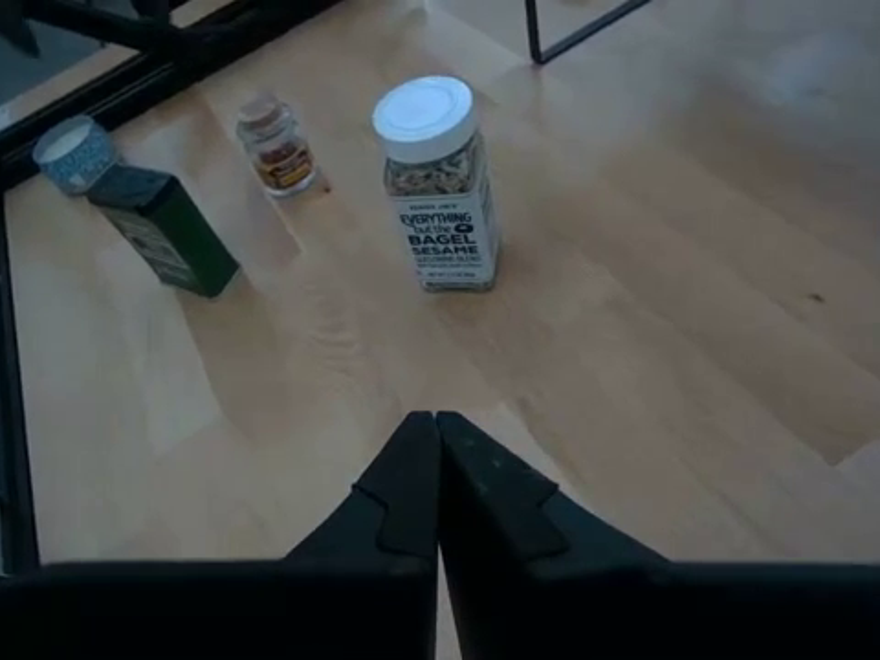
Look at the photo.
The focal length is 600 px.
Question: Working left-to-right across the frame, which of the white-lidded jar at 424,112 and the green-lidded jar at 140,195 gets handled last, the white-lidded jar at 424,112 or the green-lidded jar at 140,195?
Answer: The white-lidded jar

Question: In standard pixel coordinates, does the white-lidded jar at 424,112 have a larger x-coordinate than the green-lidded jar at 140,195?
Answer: Yes

